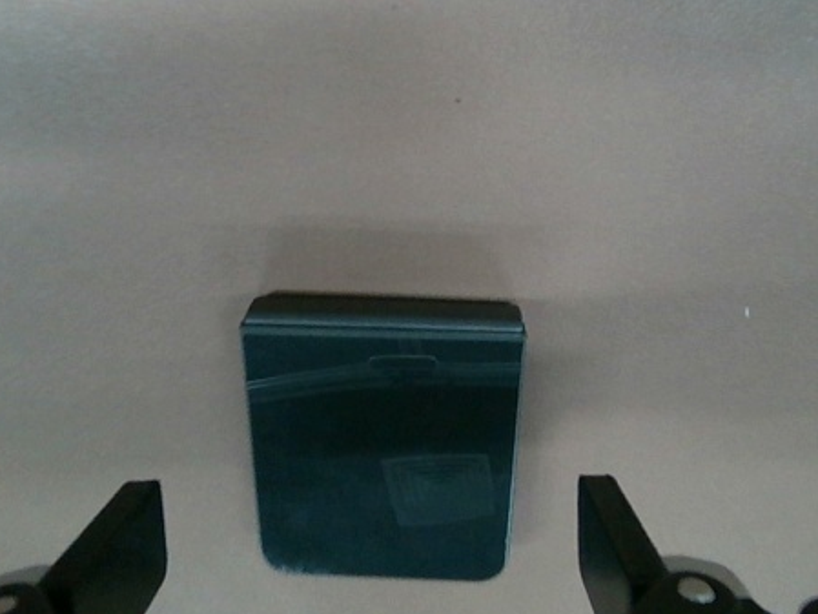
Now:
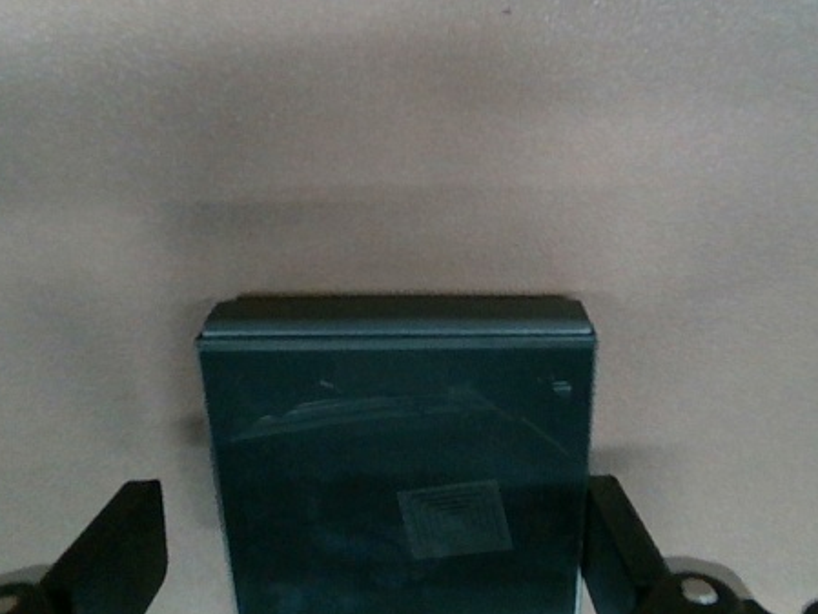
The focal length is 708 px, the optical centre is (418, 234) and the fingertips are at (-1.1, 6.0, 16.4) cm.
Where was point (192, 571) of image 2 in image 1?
[216, 500]
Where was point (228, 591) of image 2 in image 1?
[251, 509]
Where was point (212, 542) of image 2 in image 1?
[235, 476]
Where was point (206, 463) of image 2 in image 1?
[242, 417]
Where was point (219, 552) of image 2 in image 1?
[240, 485]
